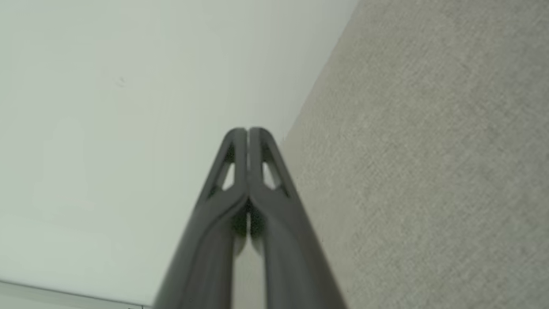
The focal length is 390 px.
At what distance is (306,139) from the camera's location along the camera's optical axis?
445mm

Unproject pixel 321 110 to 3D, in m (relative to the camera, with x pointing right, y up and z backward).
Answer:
(0.050, 0.049, -0.426)

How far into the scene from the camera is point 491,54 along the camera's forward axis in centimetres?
21.0

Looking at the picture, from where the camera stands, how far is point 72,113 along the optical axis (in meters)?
0.67

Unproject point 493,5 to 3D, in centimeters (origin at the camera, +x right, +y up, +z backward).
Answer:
(12.2, 8.4, -21.8)

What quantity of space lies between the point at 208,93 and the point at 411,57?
17.20 inches

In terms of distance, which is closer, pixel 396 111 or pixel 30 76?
pixel 396 111

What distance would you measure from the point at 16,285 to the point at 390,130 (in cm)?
107.5

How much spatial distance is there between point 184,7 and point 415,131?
44.3 cm

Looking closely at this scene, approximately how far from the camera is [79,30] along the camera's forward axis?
0.58 metres

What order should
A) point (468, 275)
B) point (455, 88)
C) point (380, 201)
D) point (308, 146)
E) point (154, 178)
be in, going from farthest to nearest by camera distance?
1. point (154, 178)
2. point (308, 146)
3. point (380, 201)
4. point (455, 88)
5. point (468, 275)

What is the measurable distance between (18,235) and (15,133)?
28.4 cm

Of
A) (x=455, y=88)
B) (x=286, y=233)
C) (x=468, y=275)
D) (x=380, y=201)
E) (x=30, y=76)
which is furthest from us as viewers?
(x=30, y=76)

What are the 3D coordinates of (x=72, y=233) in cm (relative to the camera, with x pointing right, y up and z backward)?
(-44.9, -17.6, -84.7)

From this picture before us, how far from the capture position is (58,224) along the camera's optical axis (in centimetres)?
82.6

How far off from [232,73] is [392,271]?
46.8 centimetres

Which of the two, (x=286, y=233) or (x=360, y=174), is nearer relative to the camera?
(x=286, y=233)

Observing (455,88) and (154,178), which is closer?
(455,88)

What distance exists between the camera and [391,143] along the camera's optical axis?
27.5 cm

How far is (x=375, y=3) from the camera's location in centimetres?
37.4

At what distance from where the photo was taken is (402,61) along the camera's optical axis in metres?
0.29

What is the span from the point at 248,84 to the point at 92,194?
0.41m

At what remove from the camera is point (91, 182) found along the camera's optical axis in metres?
0.76
